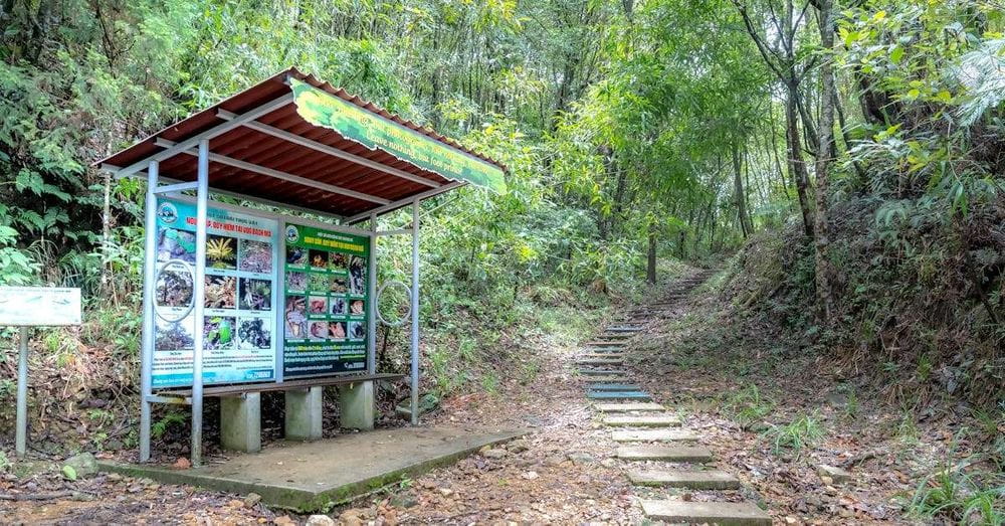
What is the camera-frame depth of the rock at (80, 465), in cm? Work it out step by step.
Opposite edges: (63, 470), (96, 461)
Actual size parallel to the image plane ≈ 24.2 cm
Size in pixels = √((96 - 63)² + (470 - 461)²) = 34 px
Focal length ≈ 590 px
Distance = focal length × actual size / size in pixels = 590 × 24.2 / 34 = 419.9 cm
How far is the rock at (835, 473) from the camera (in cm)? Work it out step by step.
Opposite edges: (816, 469), (850, 478)
Actual size parallel to the image plane ≈ 26.8 cm
Size in pixels = √((850 - 816)² + (478 - 469)²) = 35 px
Distance = focal length × actual size / size in pixels = 590 × 26.8 / 35 = 451.8 cm
